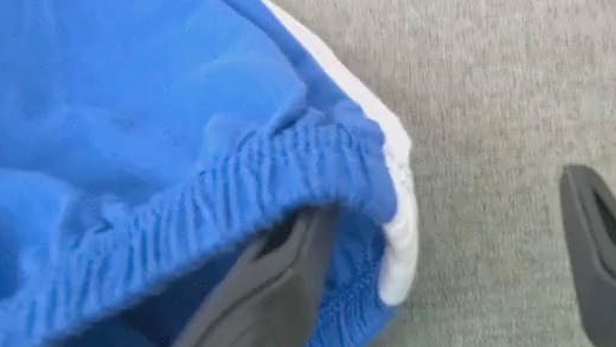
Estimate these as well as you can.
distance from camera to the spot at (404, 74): 17.7 centimetres.
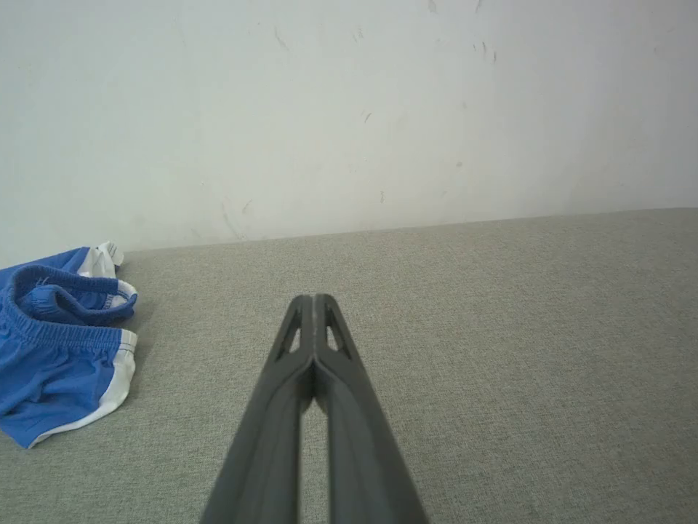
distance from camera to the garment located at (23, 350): 22.5 centimetres.
